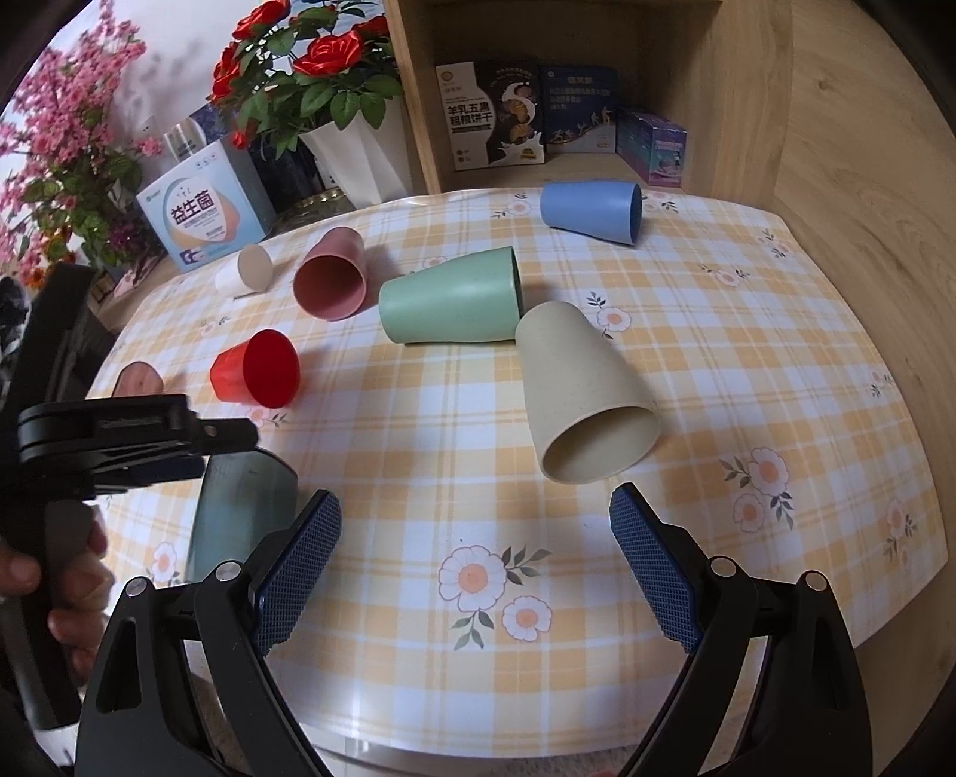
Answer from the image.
Query: Were the two exactly the same model, which would appear tinier in this gripper's view, the red cup seen at <257, 370> or the beige cup seen at <612, 406>?
A: the red cup
B: the beige cup
Result: A
Query: When adding a border on one side to centre the red cup seen at <257, 370>, which side gets the border, right or left?
A: left
B: right
Result: A
Query: Exchanging the beige cup seen at <612, 406> with the teal cup seen at <466, 297>, does the teal cup seen at <466, 297> travel toward the image's right or left side?
A: left
B: right
Result: B
Query: Picture this frame reflected across its horizontal center line. On which side of the beige cup seen at <612, 406>, right or left, does the teal cup seen at <466, 297> land?
A: left
B: right
Result: A
Query: A rangefinder aimed at the teal cup seen at <466, 297> accidentally measured the beige cup seen at <612, 406> instead. Is the resulting reading for the teal cup seen at <466, 297> too high or too low?
A: too high
B: too low
Result: B
